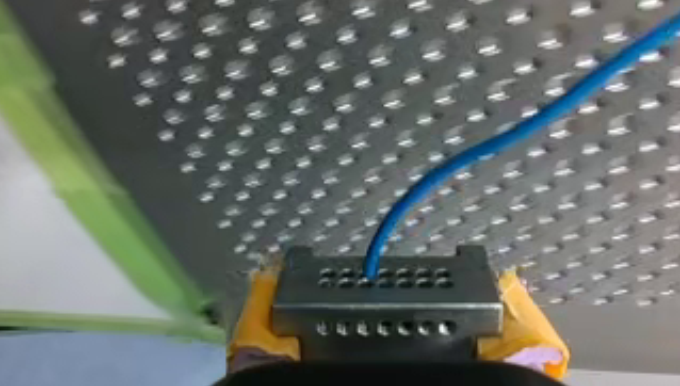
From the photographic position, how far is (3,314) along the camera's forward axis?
50.1 cm

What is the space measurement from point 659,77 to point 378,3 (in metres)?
0.099

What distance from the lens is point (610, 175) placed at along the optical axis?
0.249 m

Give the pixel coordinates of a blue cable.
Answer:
(578, 90)

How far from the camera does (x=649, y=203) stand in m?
0.255

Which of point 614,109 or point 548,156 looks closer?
point 614,109

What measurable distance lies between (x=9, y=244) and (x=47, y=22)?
0.201 meters

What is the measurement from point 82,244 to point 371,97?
8.90 inches

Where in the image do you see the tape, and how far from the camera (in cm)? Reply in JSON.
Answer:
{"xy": [56, 143], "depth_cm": 32.1}

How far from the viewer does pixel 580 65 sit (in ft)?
0.711

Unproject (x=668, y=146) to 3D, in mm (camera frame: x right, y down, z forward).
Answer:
(121, -17, 233)

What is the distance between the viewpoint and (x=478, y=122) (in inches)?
9.69

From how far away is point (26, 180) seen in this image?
0.353 meters

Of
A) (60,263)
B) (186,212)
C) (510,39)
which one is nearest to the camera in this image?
(510,39)

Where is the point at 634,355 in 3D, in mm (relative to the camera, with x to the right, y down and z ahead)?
(157, 87, 336)

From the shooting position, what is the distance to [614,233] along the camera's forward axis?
0.273m

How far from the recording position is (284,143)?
28.6 cm

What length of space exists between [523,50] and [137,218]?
22.7 centimetres

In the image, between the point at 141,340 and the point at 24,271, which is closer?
the point at 24,271
